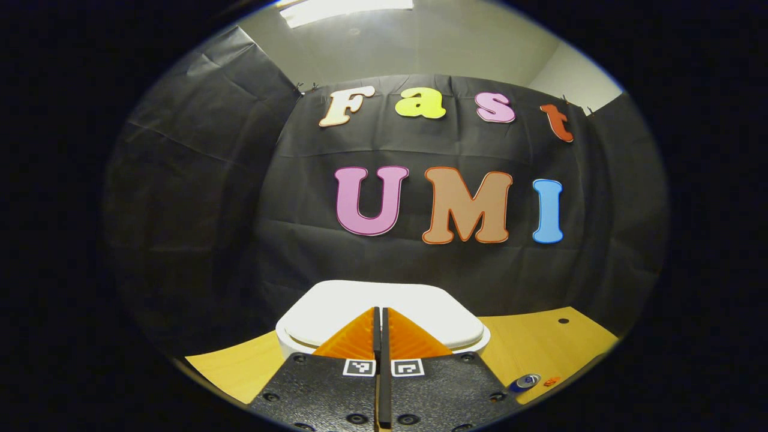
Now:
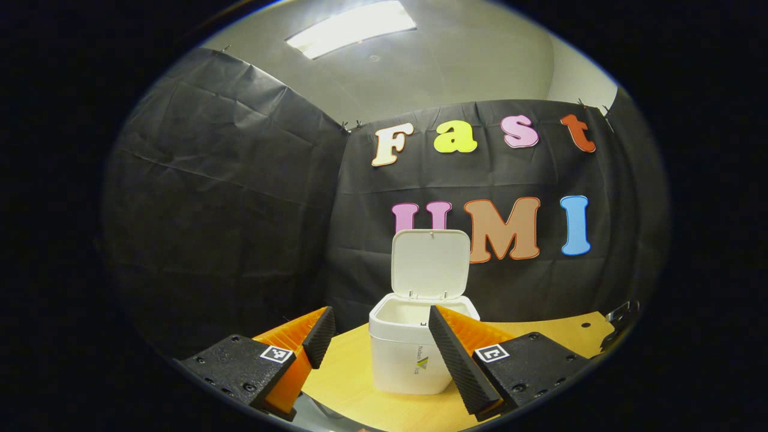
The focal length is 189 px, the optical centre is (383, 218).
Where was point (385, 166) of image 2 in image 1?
[334, 126]
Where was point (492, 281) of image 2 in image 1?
[454, 267]
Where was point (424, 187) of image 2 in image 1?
[377, 149]
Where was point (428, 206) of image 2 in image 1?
[380, 171]
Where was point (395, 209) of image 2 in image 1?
[338, 173]
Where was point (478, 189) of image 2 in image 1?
[442, 157]
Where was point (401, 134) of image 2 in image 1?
[359, 96]
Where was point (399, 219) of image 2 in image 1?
[343, 186]
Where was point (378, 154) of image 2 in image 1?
[329, 114]
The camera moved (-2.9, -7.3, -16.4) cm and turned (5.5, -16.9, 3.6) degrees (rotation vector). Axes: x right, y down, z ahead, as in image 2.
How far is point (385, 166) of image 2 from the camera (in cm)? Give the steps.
Match in image 1: (334, 126)
Lens distortion: too large to triangulate
Depth by eye ~ 100.7 cm
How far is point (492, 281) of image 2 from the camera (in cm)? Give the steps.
Match in image 1: (454, 267)
Lens distortion: too large to triangulate
Depth by eye ~ 67.0 cm
